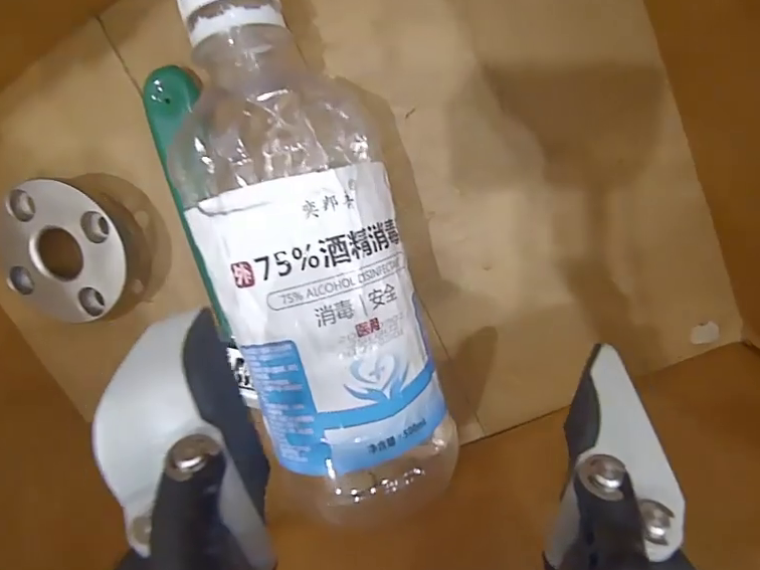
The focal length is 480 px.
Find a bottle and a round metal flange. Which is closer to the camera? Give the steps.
Bottle: pixel (278, 177), depth ≈ 13.6 cm
Round metal flange: pixel (59, 247), depth ≈ 19.5 cm
Comparison: 13.6 < 19.5
Answer: bottle
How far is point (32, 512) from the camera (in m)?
0.208
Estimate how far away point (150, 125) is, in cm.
17.3
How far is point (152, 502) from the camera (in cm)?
8.2
